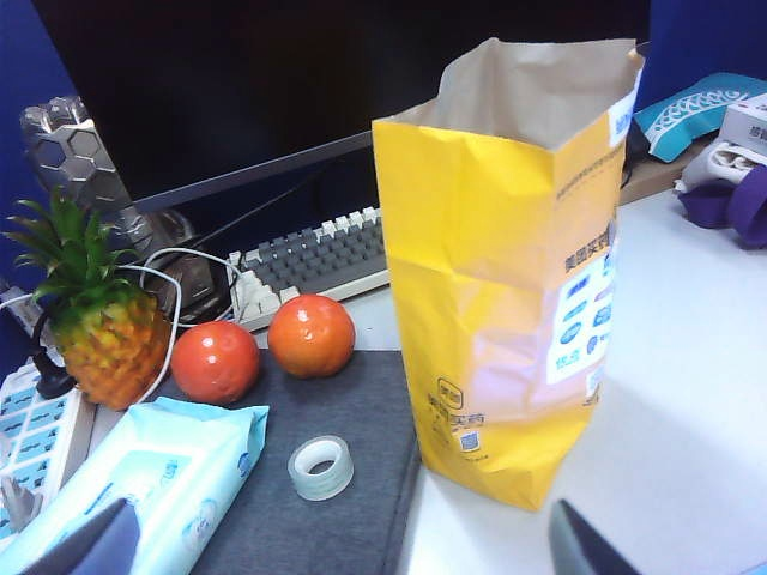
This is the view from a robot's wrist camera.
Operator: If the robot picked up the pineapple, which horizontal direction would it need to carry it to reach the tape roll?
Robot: Right
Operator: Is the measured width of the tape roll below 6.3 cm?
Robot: Yes
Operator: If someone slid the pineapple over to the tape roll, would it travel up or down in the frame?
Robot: Down
